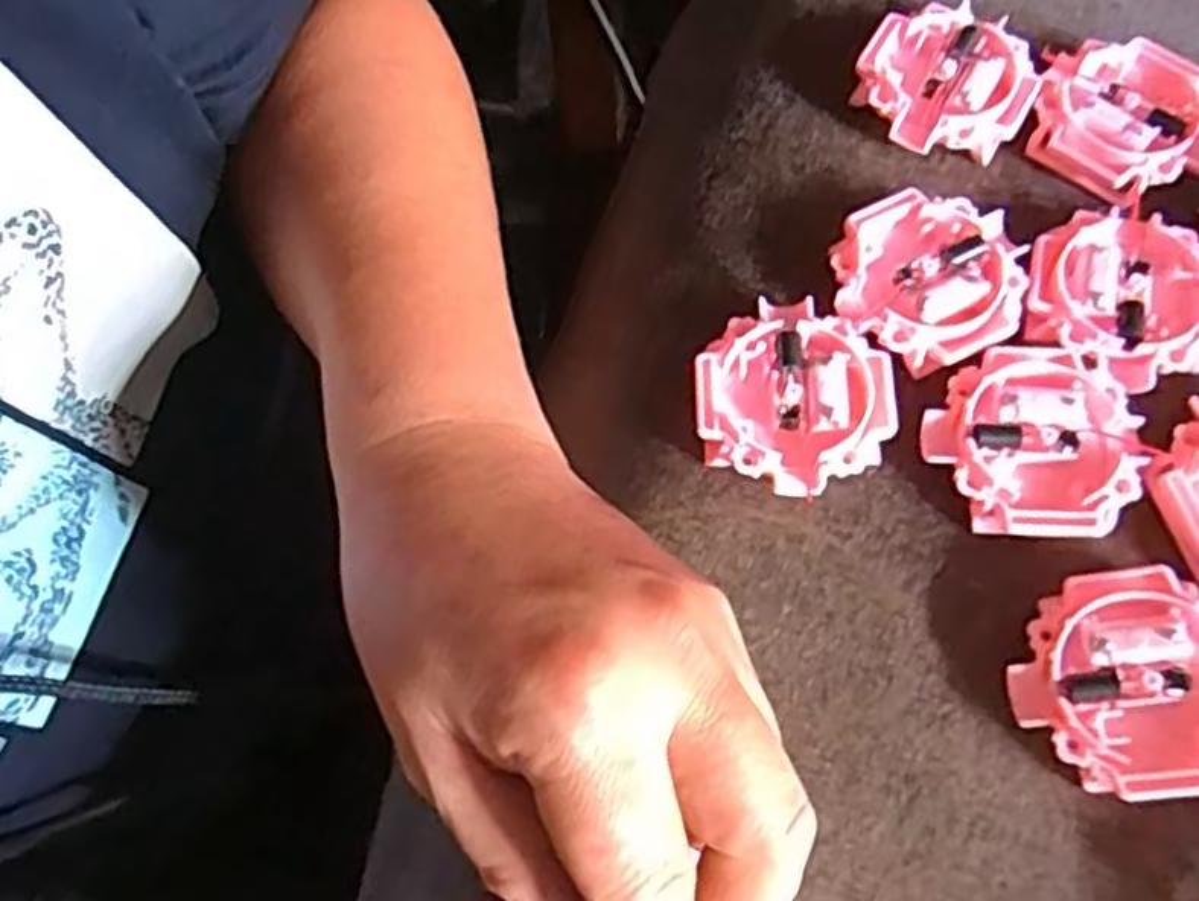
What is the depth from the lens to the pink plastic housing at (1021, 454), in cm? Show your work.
Opposite edges: (919, 447), (1147, 448)
Physical span parallel to the image plane ≈ 6.1 cm
Apparent span = √((1147 - 919)² + (448 - 447)²) = 228 px
Focal length ≈ 1000 px
Distance from the camera = focal length · physical span / apparent span = 1000 · 6.1 / 228 = 26.8 cm
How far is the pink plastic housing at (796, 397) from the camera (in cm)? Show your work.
Opposite edges: (694, 397), (896, 397)
Physical span parallel to the image plane ≈ 5.6 cm
Apparent span = 896 - 694 = 202 px
Distance from the camera = focal length · physical span / apparent span = 1000 · 5.6 / 202 = 27.7 cm
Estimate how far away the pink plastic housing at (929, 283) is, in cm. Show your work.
Opposite edges: (834, 275), (1028, 276)
Physical span parallel to the image plane ≈ 5.6 cm
Apparent span = √((1028 - 834)² + (276 - 275)²) = 194 px
Distance from the camera = focal length · physical span / apparent span = 1000 · 5.6 / 194 = 28.9 cm
